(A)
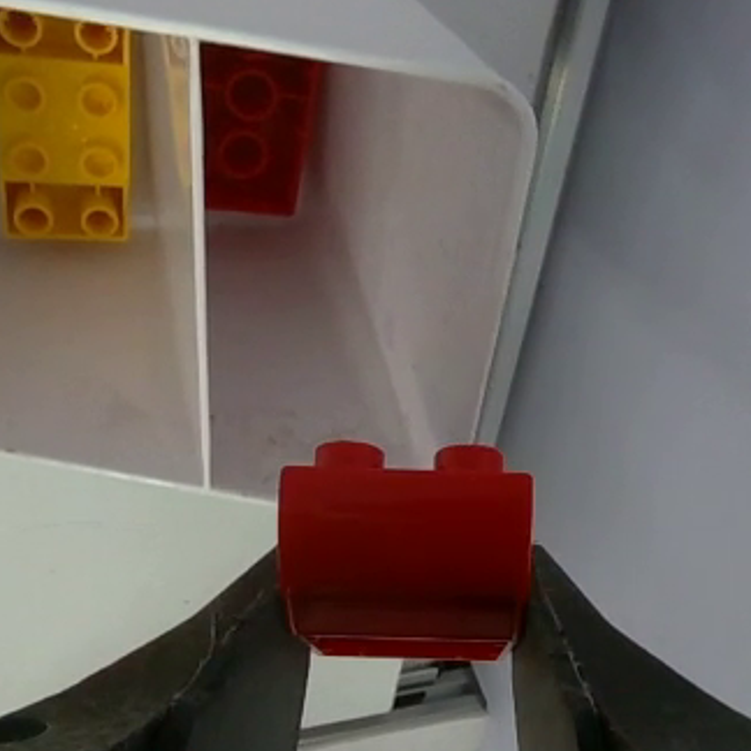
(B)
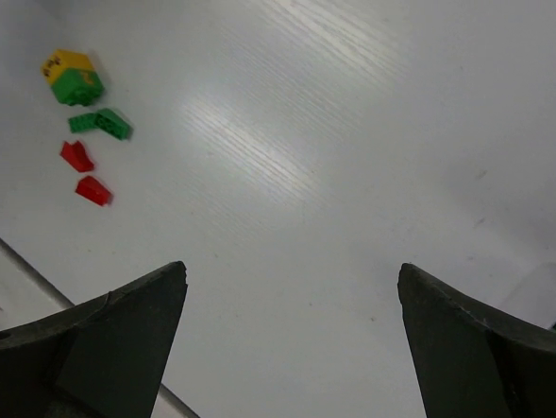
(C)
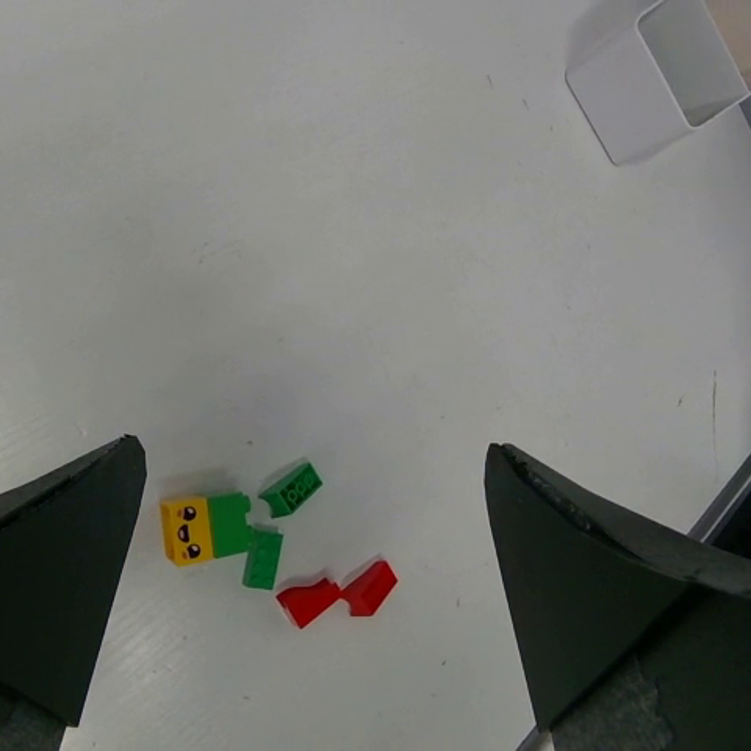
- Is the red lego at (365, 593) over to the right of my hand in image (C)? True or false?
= true
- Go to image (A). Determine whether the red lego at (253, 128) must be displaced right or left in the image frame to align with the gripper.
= right
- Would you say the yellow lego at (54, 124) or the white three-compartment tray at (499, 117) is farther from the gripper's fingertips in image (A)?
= yellow lego
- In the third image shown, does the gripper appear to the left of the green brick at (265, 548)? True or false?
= false
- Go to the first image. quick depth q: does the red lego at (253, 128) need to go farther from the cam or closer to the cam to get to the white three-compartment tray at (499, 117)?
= closer
